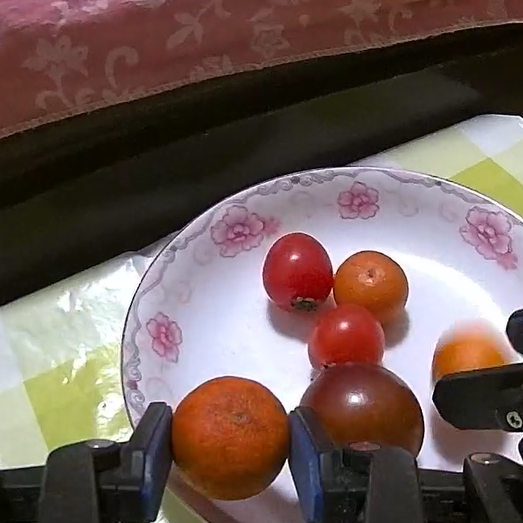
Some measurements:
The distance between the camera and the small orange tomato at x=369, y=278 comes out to 22cm.
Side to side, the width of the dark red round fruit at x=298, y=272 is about 3cm.
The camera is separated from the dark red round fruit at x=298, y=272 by 22cm.
